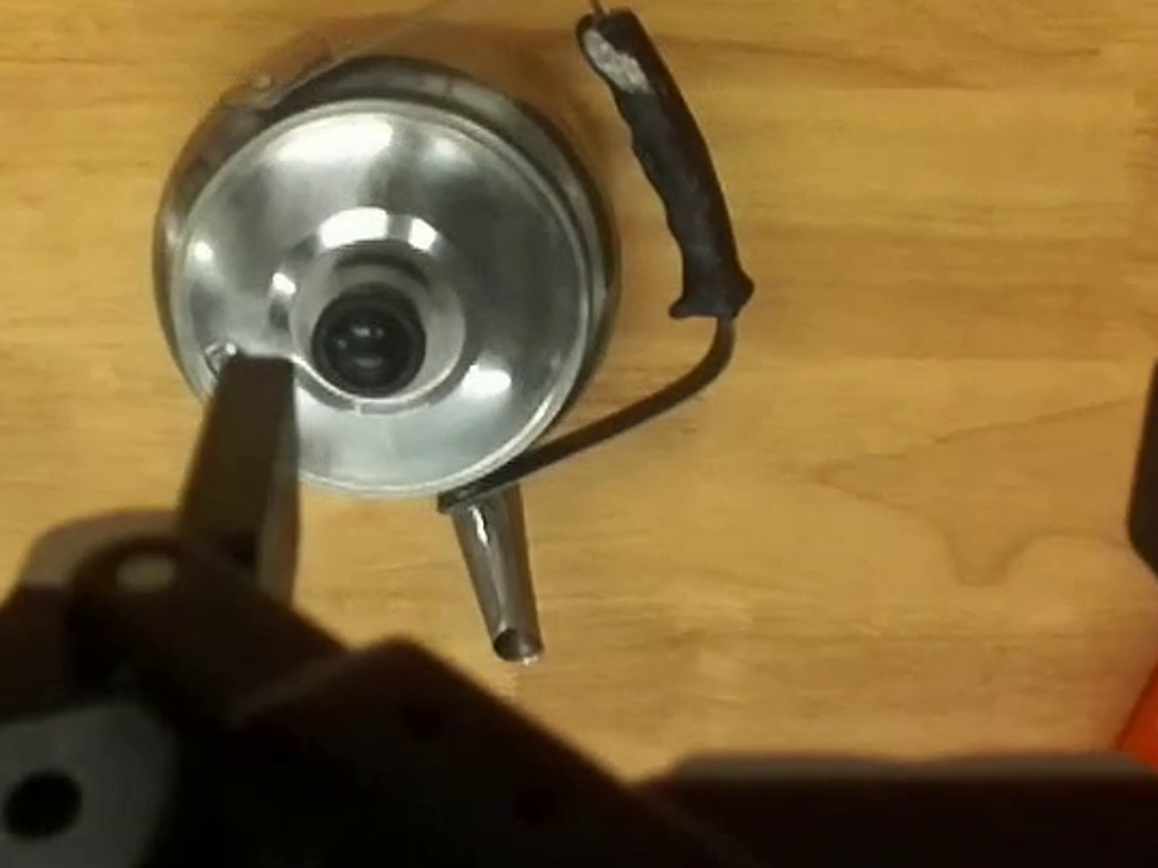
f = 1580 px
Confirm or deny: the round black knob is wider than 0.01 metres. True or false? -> True.
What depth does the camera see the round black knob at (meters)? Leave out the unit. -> 0.337
